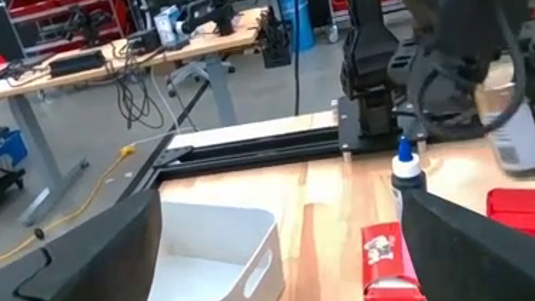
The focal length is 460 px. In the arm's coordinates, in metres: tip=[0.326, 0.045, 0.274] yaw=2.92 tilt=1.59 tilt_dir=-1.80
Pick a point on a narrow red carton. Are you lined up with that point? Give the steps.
Narrow red carton: at (393, 298)
Going straight down, the gripper lands: below the picture
Error right in the picture: about 0.048 m
Error up in the picture: about 0.141 m
Picture right, in the arm's axes = (cos(yaw), sin(yaw)) = (cos(2.92), sin(2.92)) = (-0.976, 0.220)
Picture up, in the arm's axes = (-sin(yaw), cos(yaw)) = (-0.220, -0.976)
Move = error right * picture right + error up * picture up = 0.048 * (-0.976, 0.220) + 0.141 * (-0.220, -0.976) = (-0.078, -0.127) m
New position = tip + move = (0.326, 0.045) + (-0.078, -0.127) = (0.248, -0.082) m
Length of the move = sqrt((-0.078)^2 + (-0.127)^2) = 0.149 m
Lined up (within 0.02 m)? 0.149 >= 0.02, so no
